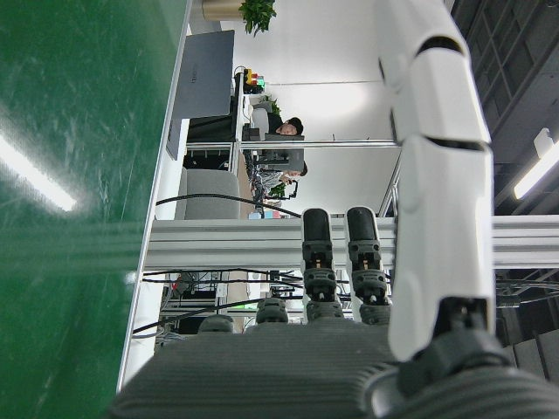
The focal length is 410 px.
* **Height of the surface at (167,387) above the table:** 10.2 centimeters
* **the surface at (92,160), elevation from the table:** 0.0 centimeters
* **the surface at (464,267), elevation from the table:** 16.5 centimeters
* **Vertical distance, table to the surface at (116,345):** 0.0 centimeters
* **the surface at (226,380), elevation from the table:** 11.5 centimeters
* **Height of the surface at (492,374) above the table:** 16.8 centimeters
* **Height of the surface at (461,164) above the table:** 16.7 centimeters
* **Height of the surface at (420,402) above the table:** 15.5 centimeters
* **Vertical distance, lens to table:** 12.9 centimeters
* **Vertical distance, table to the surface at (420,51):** 16.1 centimeters
